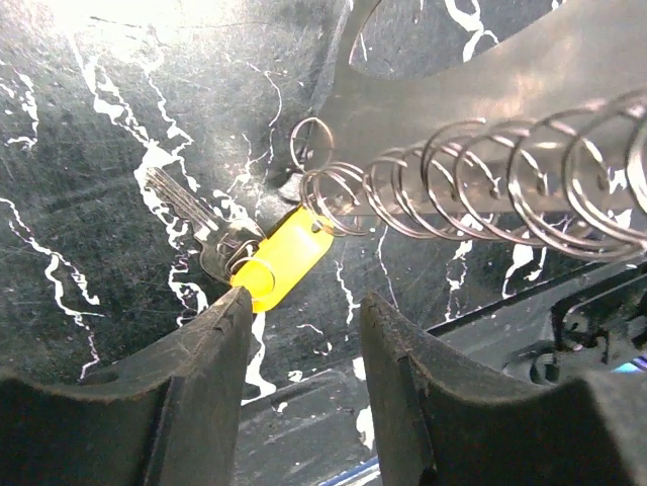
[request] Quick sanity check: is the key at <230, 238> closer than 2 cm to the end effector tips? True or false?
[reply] False.
